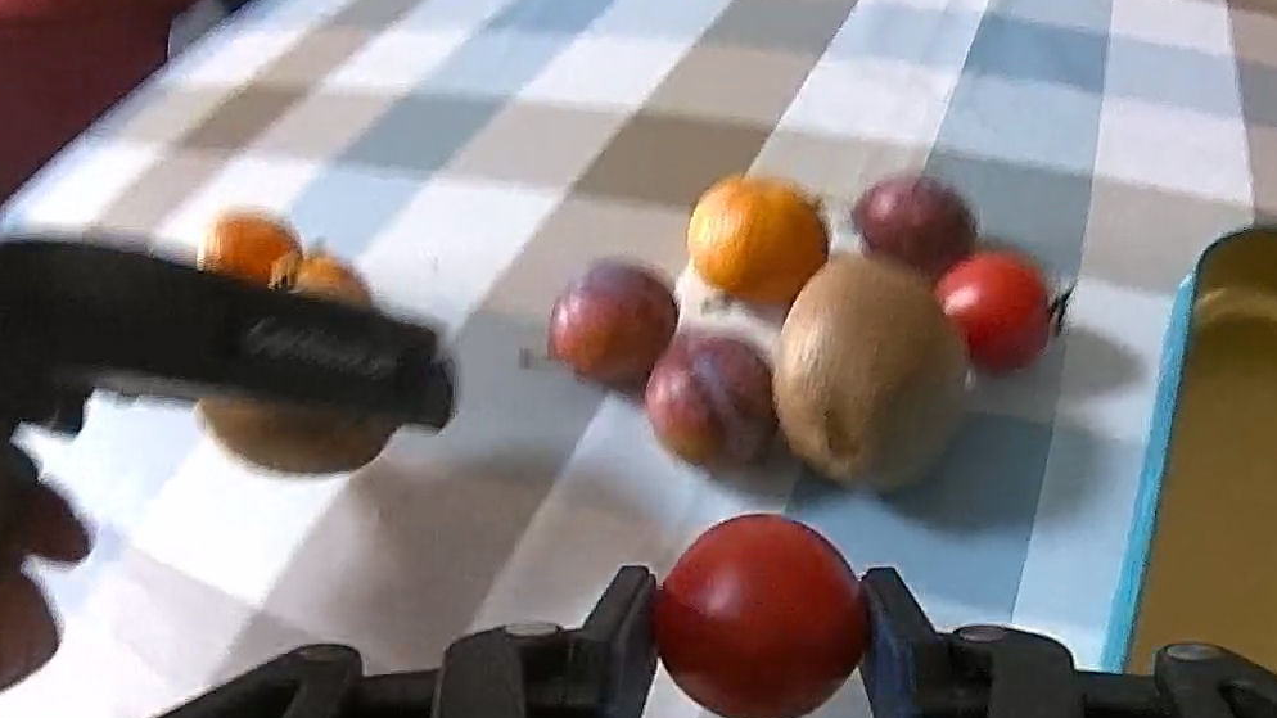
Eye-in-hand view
Not the length, the width: how wide is the kiwi @ 871,367 (centimeters)?
Approximately 4.7 centimetres.
Given the kiwi @ 871,367 and the plum @ 614,321, return the one farther from the camera.
The plum.
